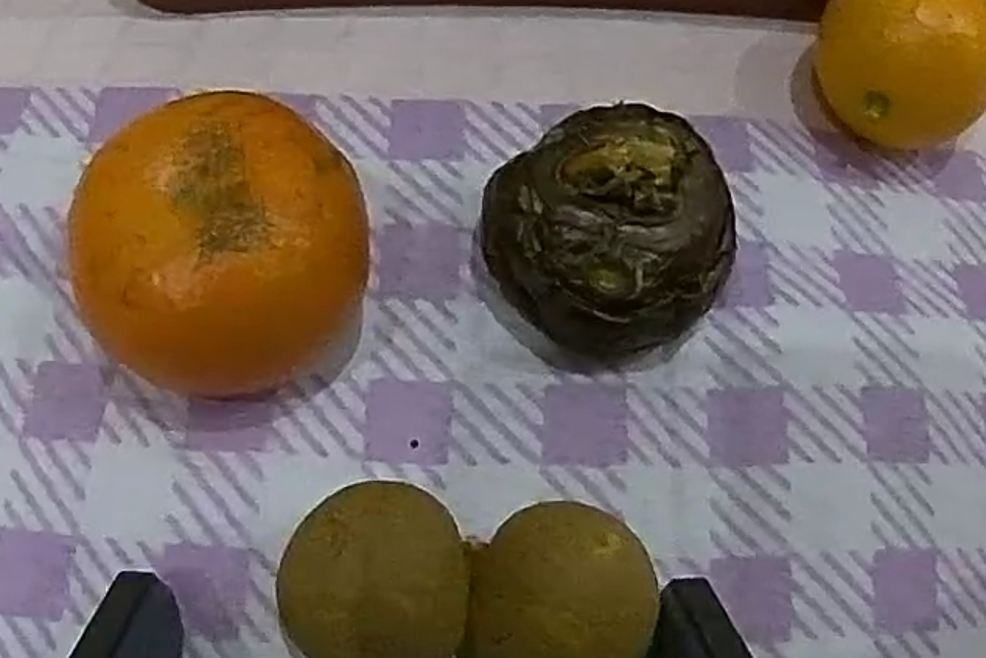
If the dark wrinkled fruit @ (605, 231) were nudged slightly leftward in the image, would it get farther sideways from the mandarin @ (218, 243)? No.
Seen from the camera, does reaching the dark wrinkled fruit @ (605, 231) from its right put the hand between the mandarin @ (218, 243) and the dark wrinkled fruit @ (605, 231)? No.
